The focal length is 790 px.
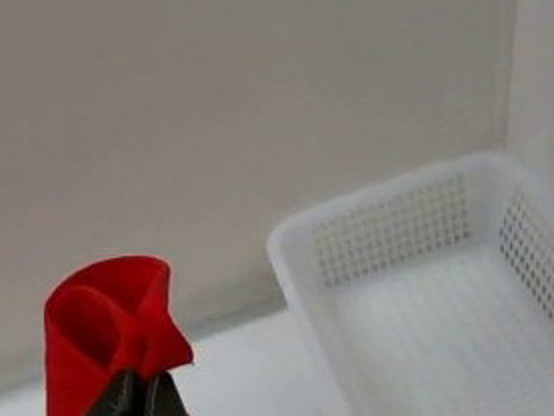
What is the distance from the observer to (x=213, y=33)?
2.071 feet

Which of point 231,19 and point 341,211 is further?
point 341,211

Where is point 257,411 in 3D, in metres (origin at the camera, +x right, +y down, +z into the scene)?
(-0.020, 0.204, 0.777)

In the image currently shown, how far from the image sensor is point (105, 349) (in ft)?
0.52

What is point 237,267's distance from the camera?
2.754 feet

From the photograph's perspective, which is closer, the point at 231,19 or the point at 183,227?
the point at 231,19

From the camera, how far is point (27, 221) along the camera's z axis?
69.8cm

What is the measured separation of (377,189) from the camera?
31.98 inches

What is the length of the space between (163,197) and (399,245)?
26.5cm

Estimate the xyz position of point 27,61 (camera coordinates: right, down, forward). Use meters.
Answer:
(-0.190, -0.112, 0.591)

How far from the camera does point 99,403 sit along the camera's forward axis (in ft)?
0.39

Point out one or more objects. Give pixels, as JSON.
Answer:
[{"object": "white mesh basket", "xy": [391, 223]}]

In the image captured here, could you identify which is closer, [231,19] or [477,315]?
[231,19]

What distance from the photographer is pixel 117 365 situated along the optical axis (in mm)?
148

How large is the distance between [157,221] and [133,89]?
155mm

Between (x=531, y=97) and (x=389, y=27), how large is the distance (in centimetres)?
16.2

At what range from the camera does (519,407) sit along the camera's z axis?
29.00 inches

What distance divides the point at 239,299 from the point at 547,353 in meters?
0.31
